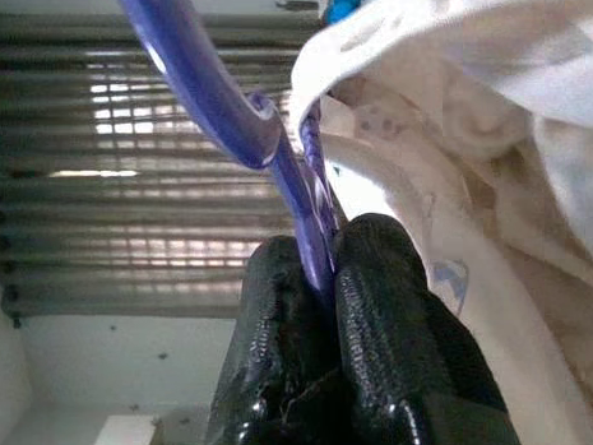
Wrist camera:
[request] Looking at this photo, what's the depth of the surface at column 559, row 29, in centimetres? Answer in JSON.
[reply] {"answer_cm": 10.5}
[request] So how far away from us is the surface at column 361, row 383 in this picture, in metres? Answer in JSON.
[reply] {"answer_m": 0.061}
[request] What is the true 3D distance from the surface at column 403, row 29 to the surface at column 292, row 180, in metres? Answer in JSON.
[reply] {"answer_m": 0.049}
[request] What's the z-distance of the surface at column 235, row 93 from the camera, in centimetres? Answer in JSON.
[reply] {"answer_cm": 5.8}
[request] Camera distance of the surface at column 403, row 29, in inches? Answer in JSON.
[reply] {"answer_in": 4.1}
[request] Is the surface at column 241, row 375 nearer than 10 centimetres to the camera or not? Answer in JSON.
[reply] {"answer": true}
